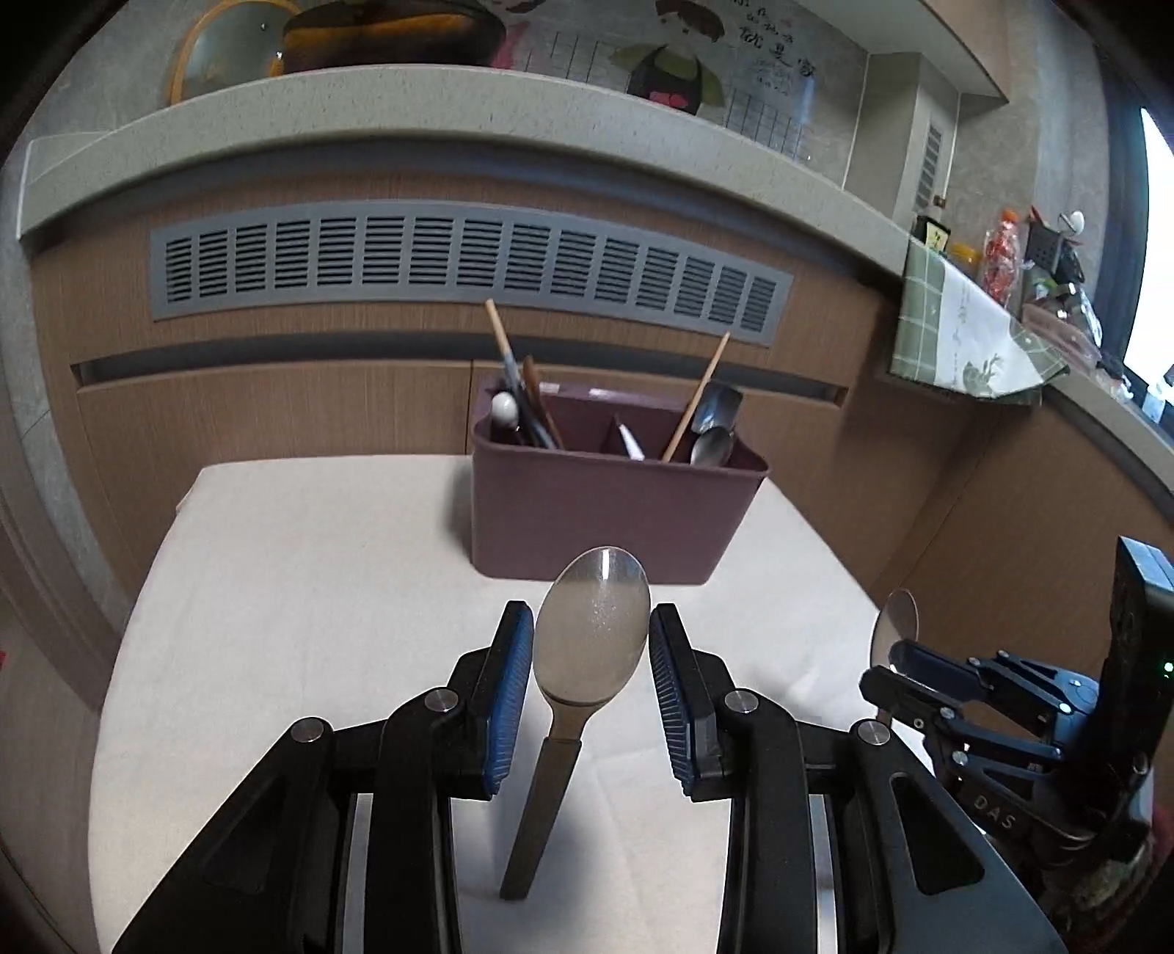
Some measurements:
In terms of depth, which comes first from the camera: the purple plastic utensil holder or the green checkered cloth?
purple plastic utensil holder
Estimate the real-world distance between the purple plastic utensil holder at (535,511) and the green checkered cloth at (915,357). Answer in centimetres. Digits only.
46.7
